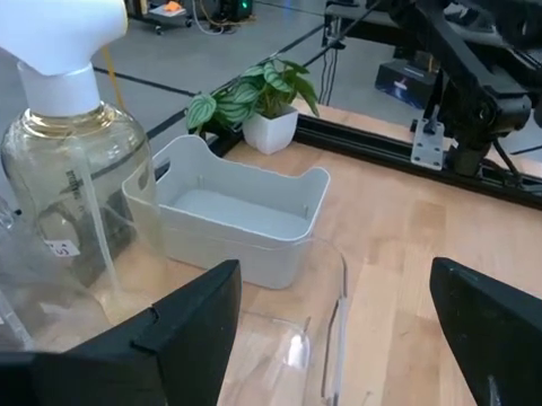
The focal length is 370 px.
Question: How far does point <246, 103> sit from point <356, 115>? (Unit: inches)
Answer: around 11.5 in

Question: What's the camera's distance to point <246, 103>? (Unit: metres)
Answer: around 0.533 m

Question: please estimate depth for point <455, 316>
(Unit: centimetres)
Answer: around 8.8 cm

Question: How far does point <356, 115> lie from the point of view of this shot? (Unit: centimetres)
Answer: around 73.6 cm

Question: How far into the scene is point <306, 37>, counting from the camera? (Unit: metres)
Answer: around 4.018 m

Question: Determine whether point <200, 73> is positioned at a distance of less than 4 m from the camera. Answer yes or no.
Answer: yes

